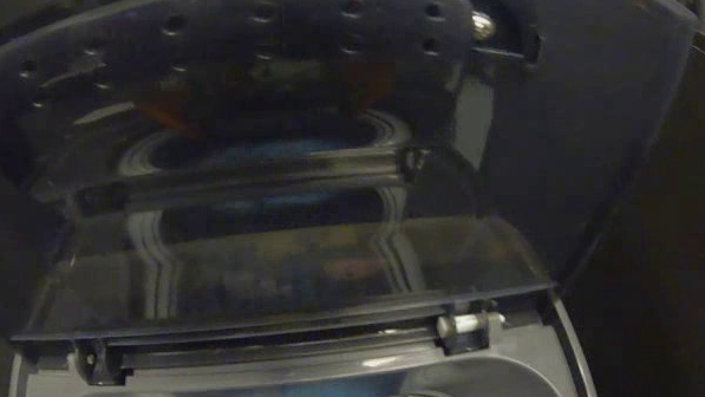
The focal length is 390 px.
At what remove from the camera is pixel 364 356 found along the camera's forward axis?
0.195 metres

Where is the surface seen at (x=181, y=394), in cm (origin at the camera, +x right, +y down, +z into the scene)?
(-9.6, 12.0, 17.2)

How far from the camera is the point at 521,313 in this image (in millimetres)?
227

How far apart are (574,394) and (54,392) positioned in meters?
0.336

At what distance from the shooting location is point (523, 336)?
0.217m

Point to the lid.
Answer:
(273, 155)

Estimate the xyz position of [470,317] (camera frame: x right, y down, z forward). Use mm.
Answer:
(68, 74, 202)

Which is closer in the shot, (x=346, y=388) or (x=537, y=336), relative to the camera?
(x=346, y=388)

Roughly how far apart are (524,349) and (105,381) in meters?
0.260

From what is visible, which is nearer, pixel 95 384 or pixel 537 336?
pixel 95 384

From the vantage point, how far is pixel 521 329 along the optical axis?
22.2cm

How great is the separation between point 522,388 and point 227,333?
184 millimetres

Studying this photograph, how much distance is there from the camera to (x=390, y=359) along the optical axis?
0.631 feet

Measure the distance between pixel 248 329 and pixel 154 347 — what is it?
6.4cm

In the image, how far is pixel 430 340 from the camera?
0.661 feet

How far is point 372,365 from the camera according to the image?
7.45 inches

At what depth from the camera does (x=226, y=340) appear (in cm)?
19.1
